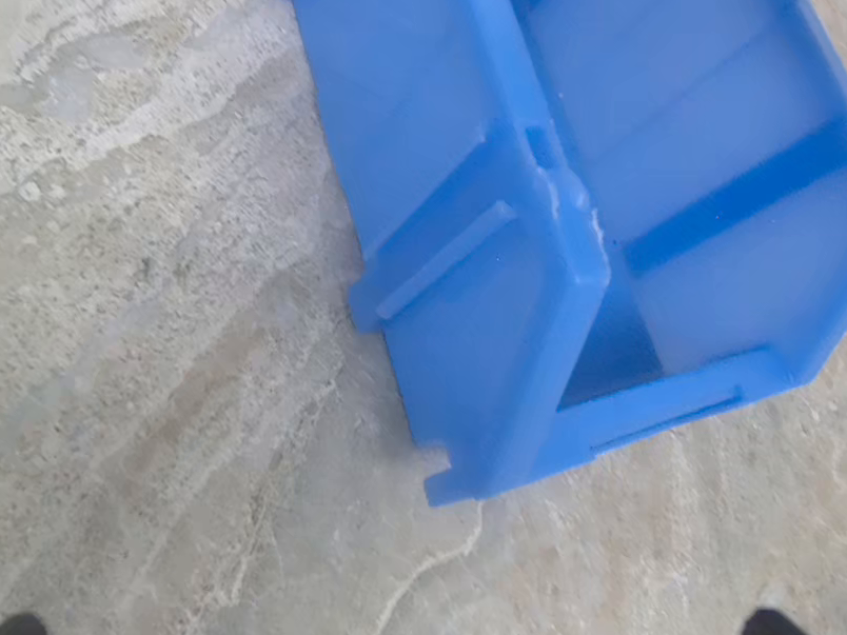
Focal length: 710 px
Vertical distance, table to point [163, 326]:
0 millimetres
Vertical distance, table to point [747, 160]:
75 millimetres
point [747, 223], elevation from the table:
65 millimetres
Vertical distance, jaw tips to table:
124 millimetres
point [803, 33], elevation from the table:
110 millimetres
